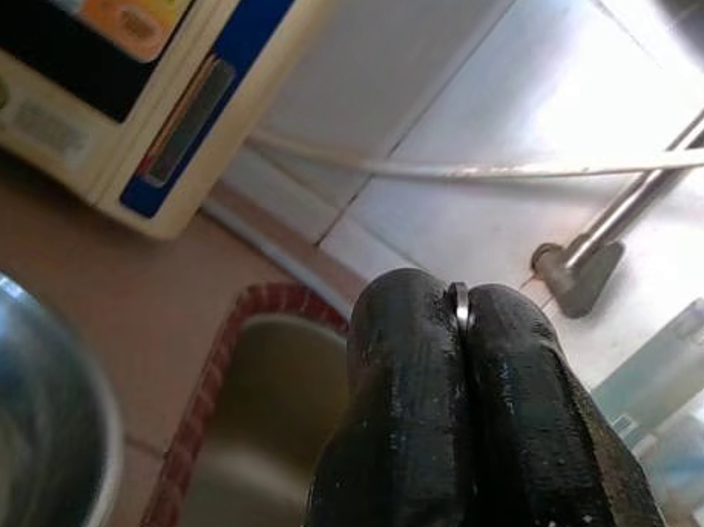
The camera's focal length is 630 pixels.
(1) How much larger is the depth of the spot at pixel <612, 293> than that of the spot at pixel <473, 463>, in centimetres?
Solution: 47.4 centimeters
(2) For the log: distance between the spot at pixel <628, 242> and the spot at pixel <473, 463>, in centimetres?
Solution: 50.9 centimeters
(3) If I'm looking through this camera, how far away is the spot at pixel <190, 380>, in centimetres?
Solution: 30.6 centimeters
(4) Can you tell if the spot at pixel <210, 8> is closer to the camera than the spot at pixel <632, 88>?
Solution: yes
